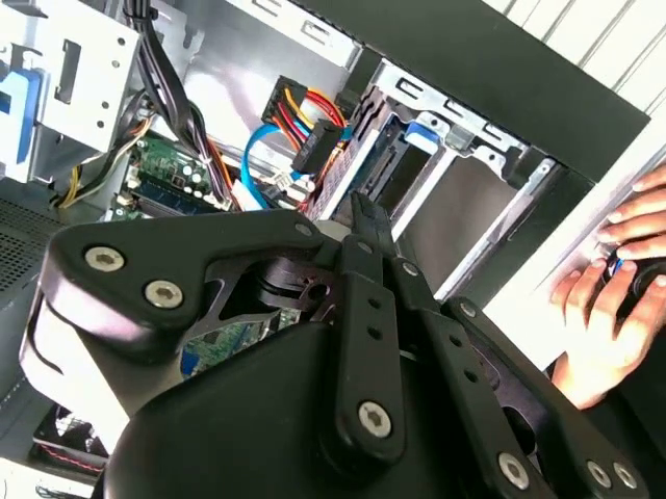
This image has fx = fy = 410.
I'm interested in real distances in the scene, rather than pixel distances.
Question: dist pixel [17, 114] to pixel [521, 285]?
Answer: Approximately 44.7 centimetres.

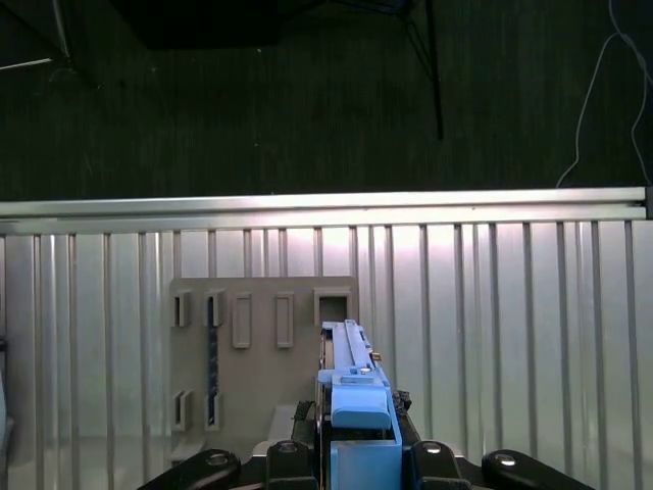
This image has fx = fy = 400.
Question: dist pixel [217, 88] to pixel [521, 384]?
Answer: Approximately 119.7 centimetres.

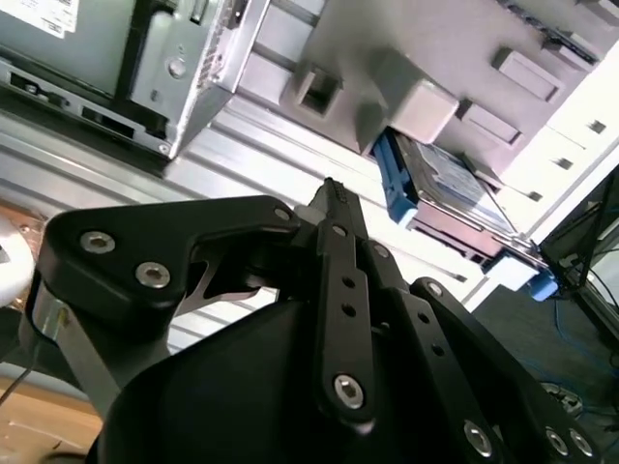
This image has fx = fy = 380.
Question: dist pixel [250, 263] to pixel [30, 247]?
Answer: Approximately 43.5 centimetres.

